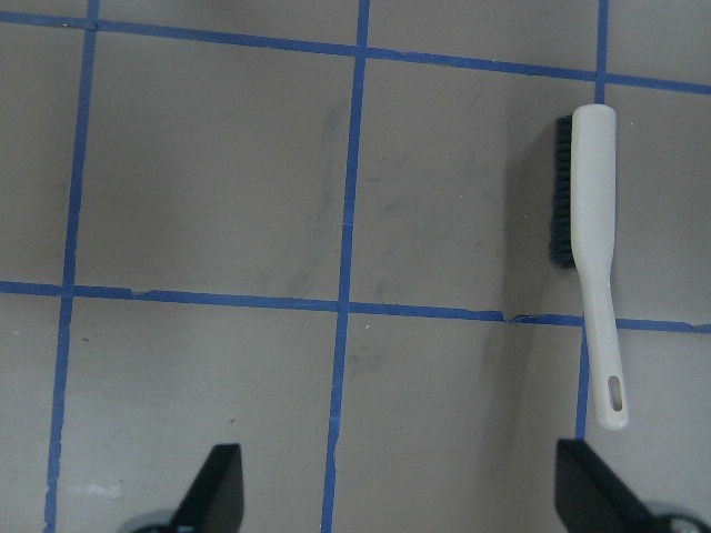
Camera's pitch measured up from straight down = 5°
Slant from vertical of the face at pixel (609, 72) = 90°
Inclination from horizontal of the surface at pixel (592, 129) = 7°
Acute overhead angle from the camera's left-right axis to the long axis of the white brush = 89°
